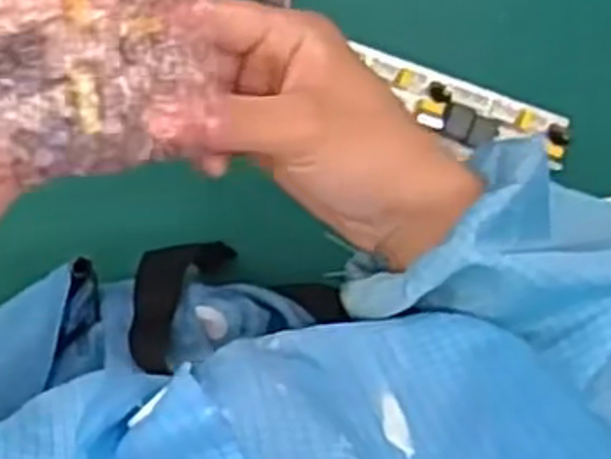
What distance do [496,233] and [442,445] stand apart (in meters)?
0.09

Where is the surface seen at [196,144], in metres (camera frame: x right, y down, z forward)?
(-0.041, -0.031, 0.389)

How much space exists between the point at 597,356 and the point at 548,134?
309 millimetres

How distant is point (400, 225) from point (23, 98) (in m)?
0.16

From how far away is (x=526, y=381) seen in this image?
1.201 feet

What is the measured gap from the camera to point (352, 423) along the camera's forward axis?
35.7 centimetres

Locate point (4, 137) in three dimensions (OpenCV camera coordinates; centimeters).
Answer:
(-10.7, -3.3, 37.1)

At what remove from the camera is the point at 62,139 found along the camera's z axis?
14.75 inches

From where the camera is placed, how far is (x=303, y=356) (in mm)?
401

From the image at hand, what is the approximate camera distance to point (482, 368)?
0.38 meters

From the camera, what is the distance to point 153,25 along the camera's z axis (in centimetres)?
37.9

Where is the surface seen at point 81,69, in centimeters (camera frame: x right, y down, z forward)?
(-8.0, -5.6, 37.2)

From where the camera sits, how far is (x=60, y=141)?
14.76 inches

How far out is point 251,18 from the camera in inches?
16.41

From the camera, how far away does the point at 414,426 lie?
0.36 meters
